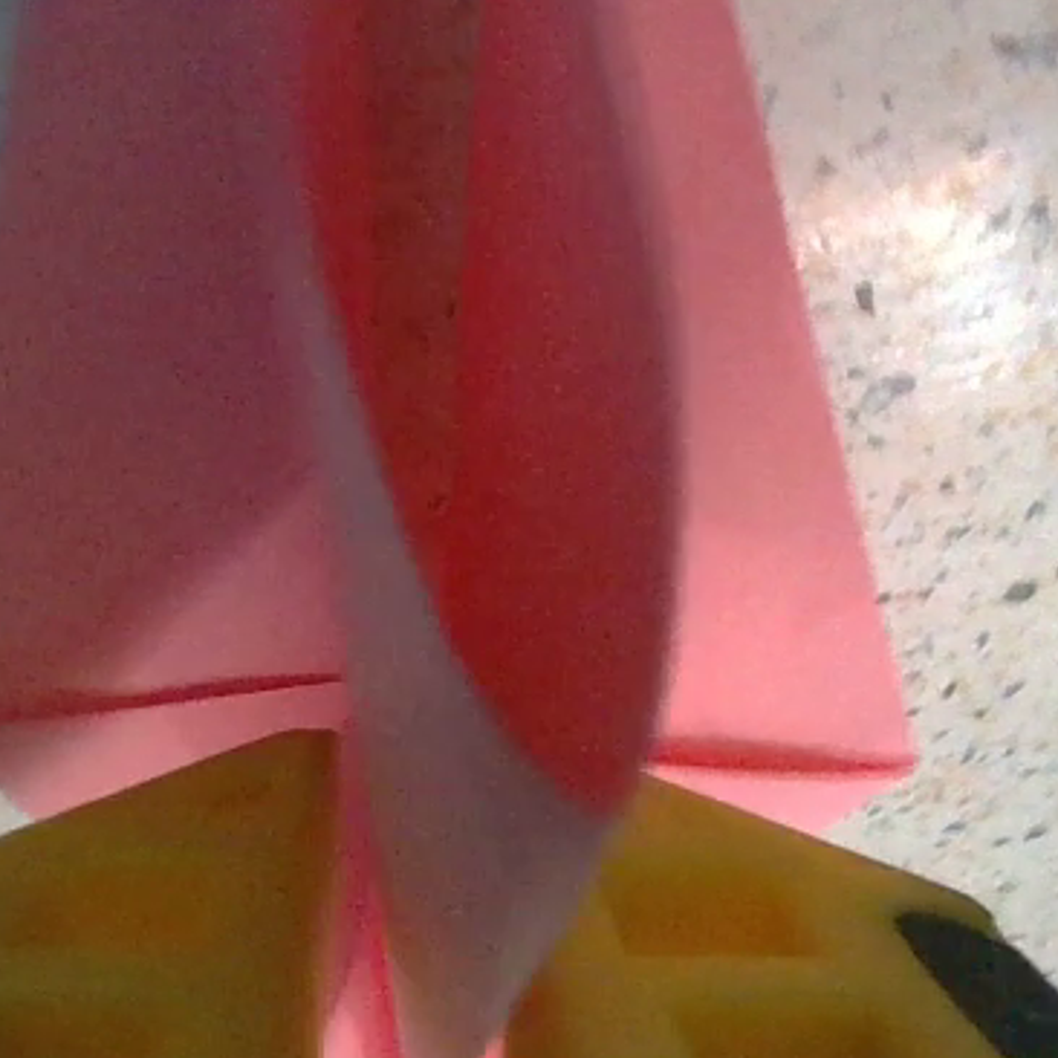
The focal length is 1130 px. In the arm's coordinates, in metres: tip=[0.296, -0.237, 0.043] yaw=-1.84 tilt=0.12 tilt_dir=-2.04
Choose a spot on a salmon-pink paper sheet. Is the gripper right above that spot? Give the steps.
Salmon-pink paper sheet: at (183, 579)
Going straight down, the gripper lands at: (379, 581)
Error right in the image ≈ -0.020 m
Error up in the image ≈ 0.001 m
Image right, in the arm's axes = (cos(yaw), sin(yaw)) = (cos(-1.84), sin(-1.84)) = (-0.266, -0.964)
Image up, in the arm's axes = (-sin(yaw), cos(yaw)) = (0.964, -0.266)
Move = error right · image right + error up · image up = -0.020 · (-0.266, -0.964) + 0.001 · (0.964, -0.266) = (0.006, 0.019) m
Goal = tip + move = (0.296, -0.237) + (0.006, 0.019) = (0.302, -0.218) m
Distance to move = √(0.006² + 0.019²) = 0.01992 m
Lined up (within 0.02 m)? 0.01992 < 0.02, so yes
